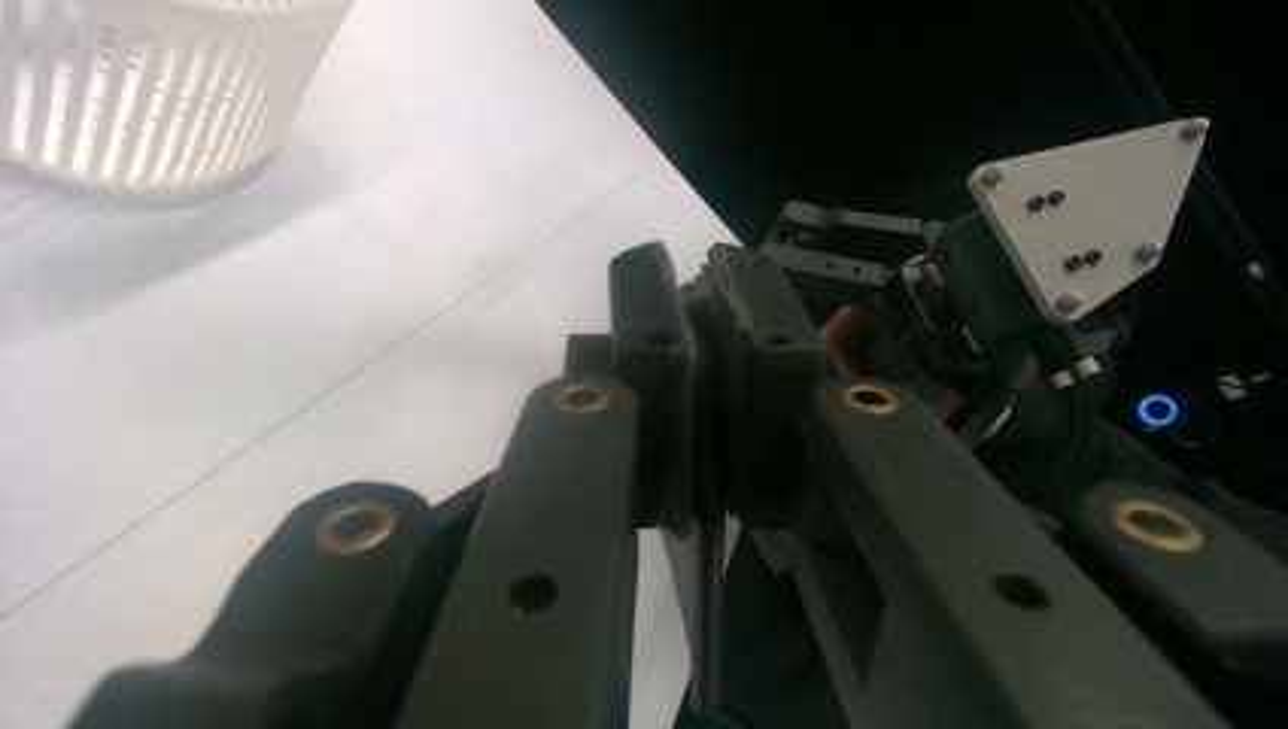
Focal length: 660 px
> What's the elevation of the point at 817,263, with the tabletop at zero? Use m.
Its height is 0.147 m.
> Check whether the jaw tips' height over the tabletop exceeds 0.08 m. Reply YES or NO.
YES
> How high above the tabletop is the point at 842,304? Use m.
It's 0.145 m up.
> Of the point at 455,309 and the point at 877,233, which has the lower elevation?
It's the point at 455,309.
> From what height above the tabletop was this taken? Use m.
It's 0.231 m up.
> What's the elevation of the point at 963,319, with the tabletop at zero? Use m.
It's 0.177 m up.
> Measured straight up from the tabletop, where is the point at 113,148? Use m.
It's 0.025 m up.
